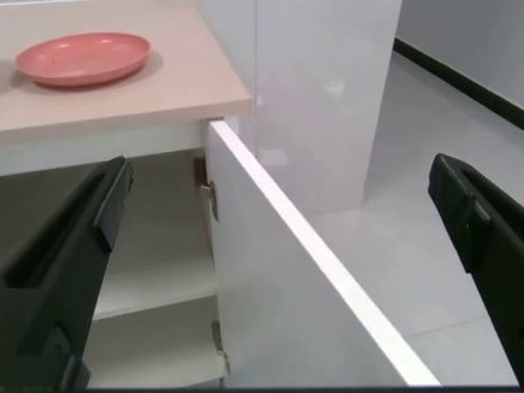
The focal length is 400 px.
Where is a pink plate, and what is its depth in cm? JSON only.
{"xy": [76, 60], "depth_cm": 52.8}
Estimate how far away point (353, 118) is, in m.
1.254
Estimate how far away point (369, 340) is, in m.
0.235
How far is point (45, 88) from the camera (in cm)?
47.2
